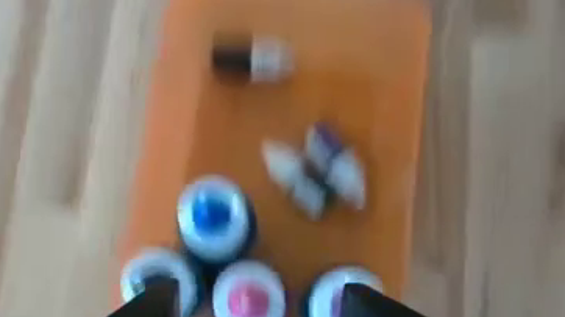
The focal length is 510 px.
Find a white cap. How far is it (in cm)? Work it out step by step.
Pixel: (248, 294)
Opposite edges: (213, 303), (284, 303)
Span in the image = 284 - 213 = 71 px
Physical span ~ 2.7 cm
Distance = focal length * physical span / span in the image = 510 * 2.7 / 71 = 19.4 cm
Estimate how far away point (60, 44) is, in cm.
32.4
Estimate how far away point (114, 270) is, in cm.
29.5
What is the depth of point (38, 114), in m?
0.32
